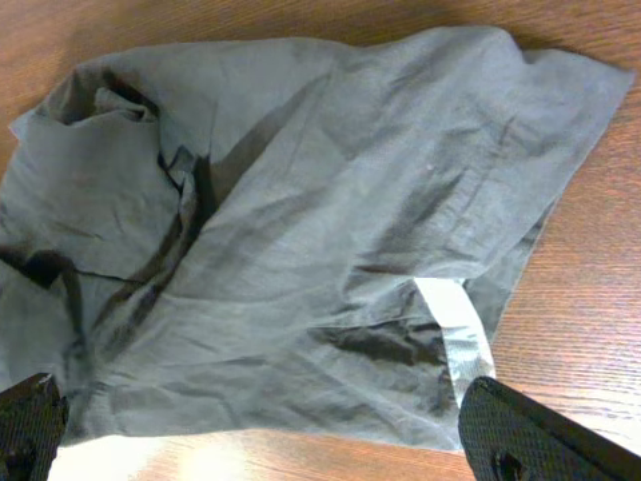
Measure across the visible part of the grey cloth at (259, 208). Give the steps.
Physical size ≈ 24.8 cm
Edge pixels: (256, 426), (263, 41)
Size in the image = √((263 - 256)² + (426 - 41)²) = 385 px
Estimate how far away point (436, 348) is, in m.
0.26
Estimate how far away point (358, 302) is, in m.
0.25
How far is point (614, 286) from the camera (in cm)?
22.5
